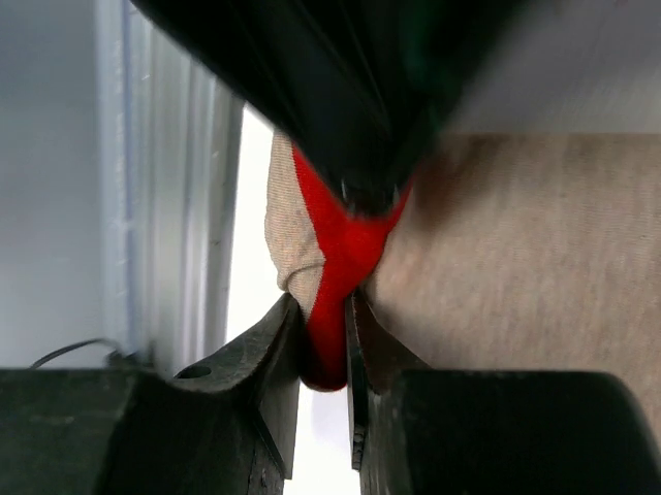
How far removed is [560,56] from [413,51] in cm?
6.3

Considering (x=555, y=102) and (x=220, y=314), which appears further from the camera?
(x=220, y=314)

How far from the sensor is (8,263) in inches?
14.01

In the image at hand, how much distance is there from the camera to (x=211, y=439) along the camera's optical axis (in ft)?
0.170

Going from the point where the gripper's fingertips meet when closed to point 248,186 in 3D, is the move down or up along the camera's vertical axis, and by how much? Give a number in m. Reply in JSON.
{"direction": "up", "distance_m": 0.044}

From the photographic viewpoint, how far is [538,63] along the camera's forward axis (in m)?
0.108

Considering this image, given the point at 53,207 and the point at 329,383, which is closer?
the point at 329,383

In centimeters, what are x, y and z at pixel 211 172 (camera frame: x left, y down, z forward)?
(5.9, -3.4, 18.7)

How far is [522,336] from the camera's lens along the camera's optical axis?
0.401 feet

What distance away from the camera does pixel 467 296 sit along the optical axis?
0.128 meters

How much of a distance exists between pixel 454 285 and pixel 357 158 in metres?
0.062

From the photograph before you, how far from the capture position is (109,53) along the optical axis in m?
0.206

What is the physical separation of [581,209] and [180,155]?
0.170 m

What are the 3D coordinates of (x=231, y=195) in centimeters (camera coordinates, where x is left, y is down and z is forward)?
(4.8, -2.3, 18.3)

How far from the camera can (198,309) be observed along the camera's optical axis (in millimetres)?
213

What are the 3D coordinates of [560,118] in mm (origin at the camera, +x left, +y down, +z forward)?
(-59, -34, 107)

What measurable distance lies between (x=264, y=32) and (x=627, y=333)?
0.116 m

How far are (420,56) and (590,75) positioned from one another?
0.210 feet

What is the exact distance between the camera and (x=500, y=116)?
11.5cm

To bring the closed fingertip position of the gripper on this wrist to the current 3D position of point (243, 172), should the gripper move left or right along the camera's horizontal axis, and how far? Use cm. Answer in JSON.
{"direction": "left", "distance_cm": 3.6}

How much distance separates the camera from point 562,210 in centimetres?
11.1

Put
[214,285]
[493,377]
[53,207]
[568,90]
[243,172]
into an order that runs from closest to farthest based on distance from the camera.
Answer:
1. [493,377]
2. [568,90]
3. [243,172]
4. [214,285]
5. [53,207]

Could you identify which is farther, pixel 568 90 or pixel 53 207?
pixel 53 207

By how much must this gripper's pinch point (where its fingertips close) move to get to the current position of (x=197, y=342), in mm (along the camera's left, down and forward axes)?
(71, 34, 70)

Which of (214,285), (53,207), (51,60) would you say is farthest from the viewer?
(53,207)

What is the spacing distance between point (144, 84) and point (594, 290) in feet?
0.688

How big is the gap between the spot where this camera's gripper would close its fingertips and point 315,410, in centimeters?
6.4
